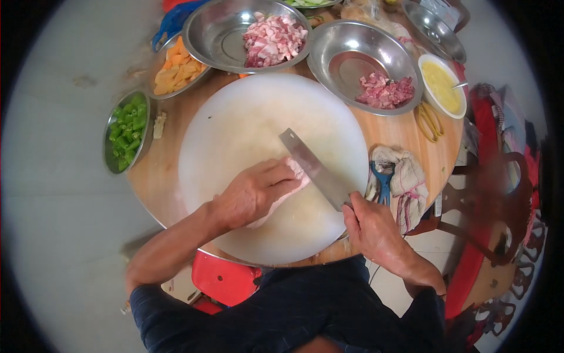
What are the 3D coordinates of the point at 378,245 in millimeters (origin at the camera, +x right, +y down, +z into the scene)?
(150, 95, 222)

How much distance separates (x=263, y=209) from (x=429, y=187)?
411mm

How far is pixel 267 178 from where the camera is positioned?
0.898 feet

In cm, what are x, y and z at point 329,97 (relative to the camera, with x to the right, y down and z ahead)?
(11.6, -17.9, 34.9)

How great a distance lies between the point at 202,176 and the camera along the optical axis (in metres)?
0.382

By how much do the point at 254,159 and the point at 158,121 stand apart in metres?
0.314

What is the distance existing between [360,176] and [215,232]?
0.290 metres

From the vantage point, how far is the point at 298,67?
1.270 feet

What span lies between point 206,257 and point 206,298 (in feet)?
1.810

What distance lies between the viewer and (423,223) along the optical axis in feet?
2.073

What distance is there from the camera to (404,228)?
341mm

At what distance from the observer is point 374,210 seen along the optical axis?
0.231 meters

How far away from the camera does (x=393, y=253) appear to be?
217 millimetres

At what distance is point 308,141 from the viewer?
35.7cm

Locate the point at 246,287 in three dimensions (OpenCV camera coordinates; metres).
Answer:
(-0.129, 0.470, 0.687)

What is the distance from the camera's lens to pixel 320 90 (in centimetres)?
35.5

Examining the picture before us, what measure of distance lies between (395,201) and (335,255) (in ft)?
0.620

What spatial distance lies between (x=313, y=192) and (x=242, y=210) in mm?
147
